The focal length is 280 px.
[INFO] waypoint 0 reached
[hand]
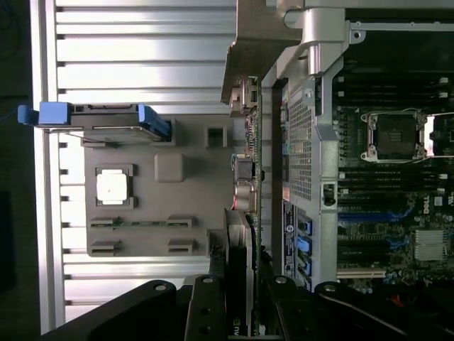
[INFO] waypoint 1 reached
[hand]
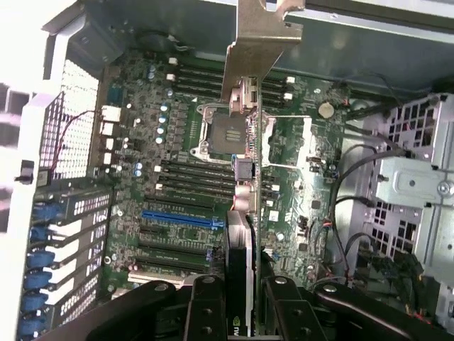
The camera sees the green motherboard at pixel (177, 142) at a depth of 0.357 m.
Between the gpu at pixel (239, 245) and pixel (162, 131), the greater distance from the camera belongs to pixel (162, 131).
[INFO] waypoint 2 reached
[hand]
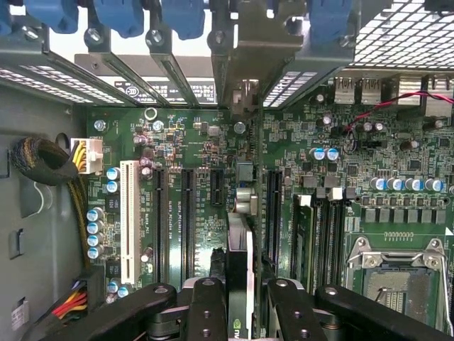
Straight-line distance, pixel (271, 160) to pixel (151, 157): 0.087 m.
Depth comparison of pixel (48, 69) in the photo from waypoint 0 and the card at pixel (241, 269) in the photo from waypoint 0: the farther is pixel (48, 69) in the photo from waypoint 0.
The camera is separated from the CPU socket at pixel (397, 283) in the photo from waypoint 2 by 0.208 m.
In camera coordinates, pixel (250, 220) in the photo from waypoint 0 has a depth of 0.136 m.
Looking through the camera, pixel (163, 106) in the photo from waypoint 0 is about 0.417 m away.
